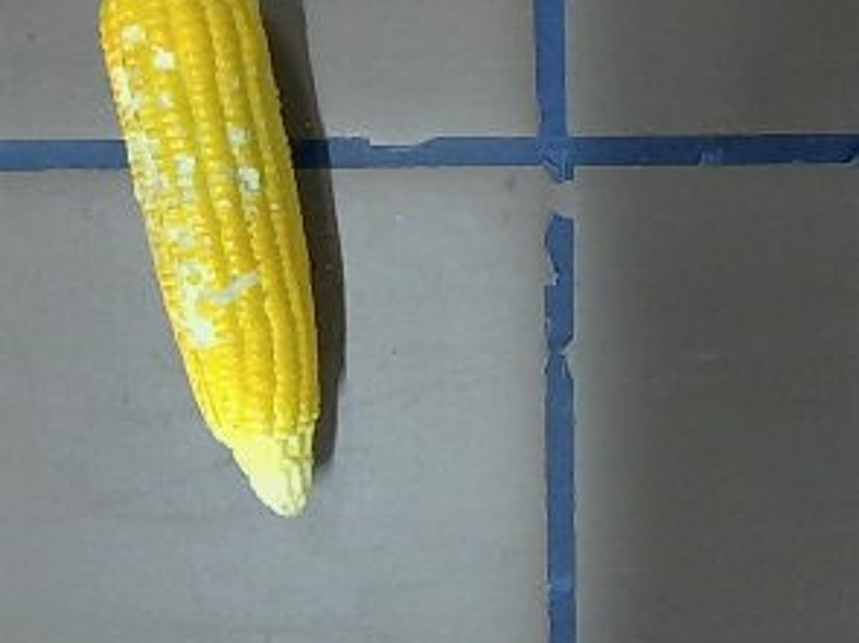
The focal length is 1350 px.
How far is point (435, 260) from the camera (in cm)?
45.9
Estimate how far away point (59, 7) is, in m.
0.45
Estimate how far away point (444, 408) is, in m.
0.47
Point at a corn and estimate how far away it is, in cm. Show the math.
Position in the image: (181, 24)
Edge pixels: (154, 252), (302, 222)
Size in the image = sqrt((302 - 154)^2 + (252 - 222)^2) = 151 px
Actual size ≈ 4.6 cm
Distance from the camera = focal length * actual size / size in the image = 1350 * 4.6 / 151 = 41.1 cm
